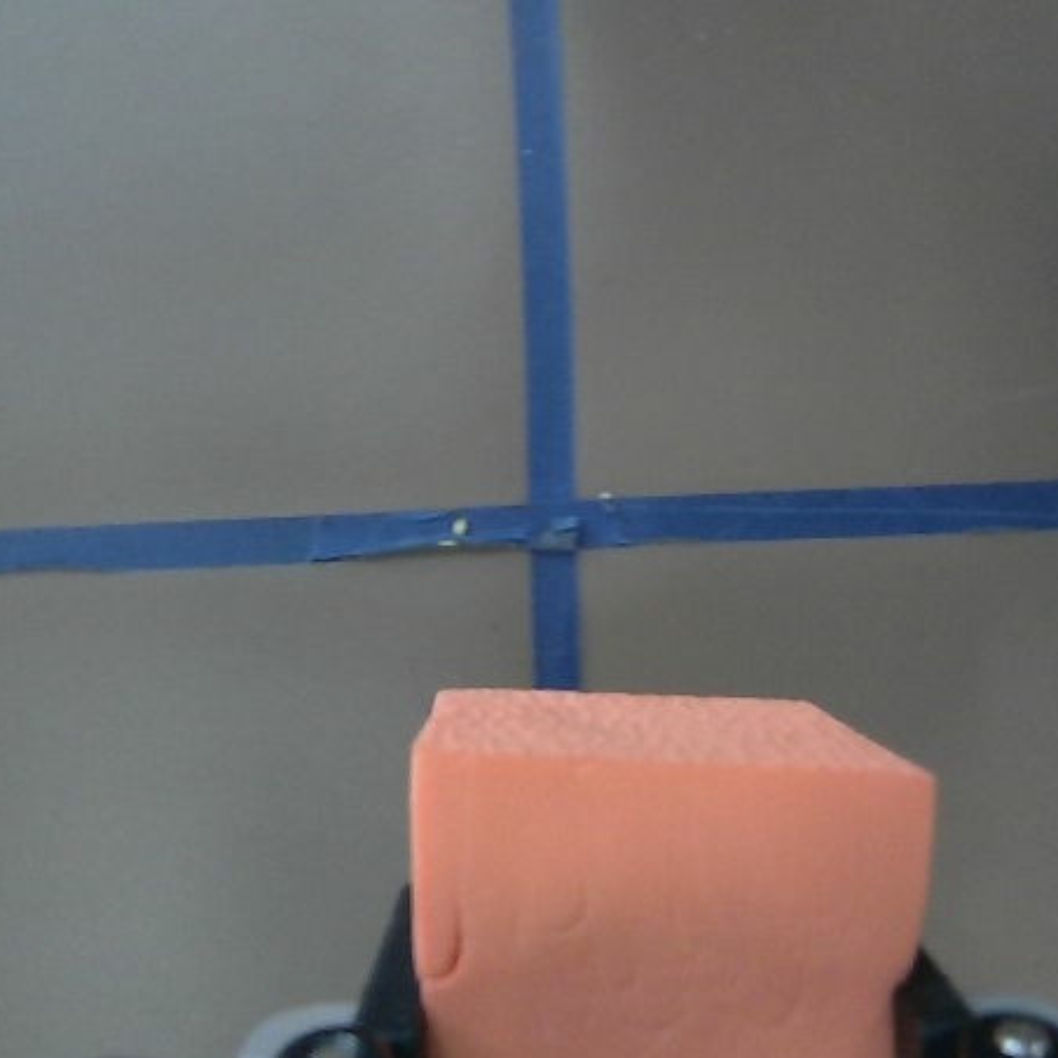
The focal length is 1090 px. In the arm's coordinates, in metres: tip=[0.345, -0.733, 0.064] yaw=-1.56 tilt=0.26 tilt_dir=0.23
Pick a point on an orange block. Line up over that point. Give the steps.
Orange block: at (672, 888)
Where the gripper would land: (634, 935)
Gap right in the image: about 0.004 m
Gap up in the image: about 0.015 m
Image right, in the arm's axes = (cos(yaw), sin(yaw)) = (cos(-1.56), sin(-1.56)) = (0.011, -1.000)
Image up, in the arm's axes = (-sin(yaw), cos(yaw)) = (1.000, 0.011)
Move = gap right * image right + gap up * image up = 0.004 * (0.011, -1.000) + 0.015 * (1.000, 0.011) = (0.015, -0.004) m
New position = tip + move = (0.345, -0.733) + (0.015, -0.004) = (0.360, -0.737) m
Distance to move = sqrt(0.015^2 + (-0.004)^2) = 0.016 m
Already lined up (within 0.02 m)? 0.016 < 0.02, so yes
